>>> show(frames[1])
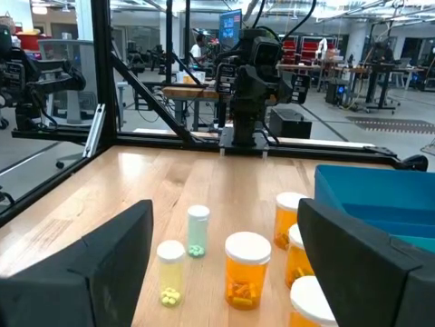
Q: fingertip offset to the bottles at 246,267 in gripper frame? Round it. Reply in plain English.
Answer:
About 3 centimeters right, 13 centimeters down and 12 centimeters forward.
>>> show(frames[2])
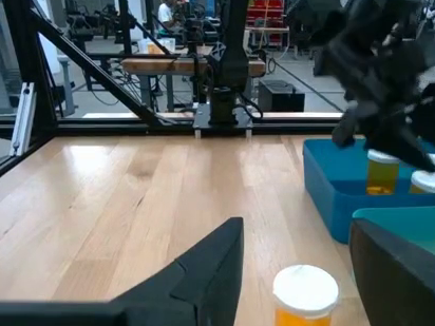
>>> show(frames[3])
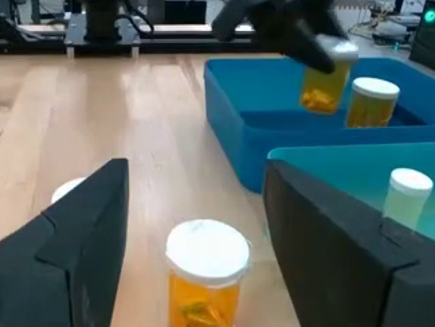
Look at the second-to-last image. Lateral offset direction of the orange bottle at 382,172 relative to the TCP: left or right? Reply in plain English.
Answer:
Right, judging by the image.
